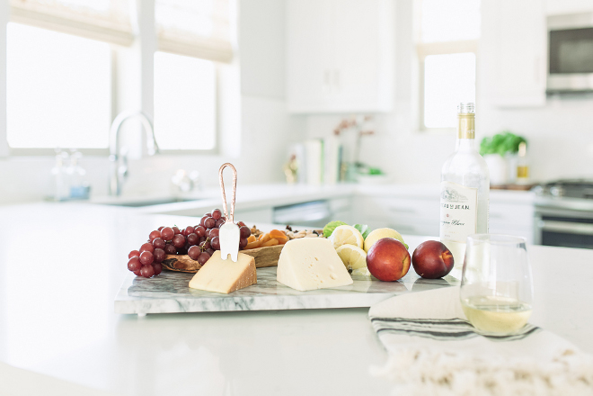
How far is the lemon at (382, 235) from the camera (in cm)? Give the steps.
Edge pixels: (363, 249), (406, 245)
True span ≈ 7.4 cm
Span in the image = √((406 - 363)² + (249 - 245)²) = 43 px
Focal length ≈ 540 px
Depth = focal length × true span / span in the image = 540 × 7.4 / 43 = 92.9 cm
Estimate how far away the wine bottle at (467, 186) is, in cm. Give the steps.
Edge pixels: (460, 103), (460, 268)
True span ≈ 26.6 cm
Span in the image = 268 - 103 = 165 px
Depth = focal length × true span / span in the image = 540 × 26.6 / 165 = 87.1 cm
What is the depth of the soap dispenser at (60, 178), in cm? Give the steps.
Edge pixels: (59, 149), (60, 200)
True span ≈ 23.3 cm
Span in the image = √((60 - 59)² + (200 - 149)²) = 51 px
Depth = focal length × true span / span in the image = 540 × 23.3 / 51 = 246.7 cm
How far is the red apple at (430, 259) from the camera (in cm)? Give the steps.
Edge pixels: (411, 259), (454, 259)
True span ≈ 6.7 cm
Span in the image = 454 - 411 = 43 px
Depth = focal length × true span / span in the image = 540 × 6.7 / 43 = 84.1 cm
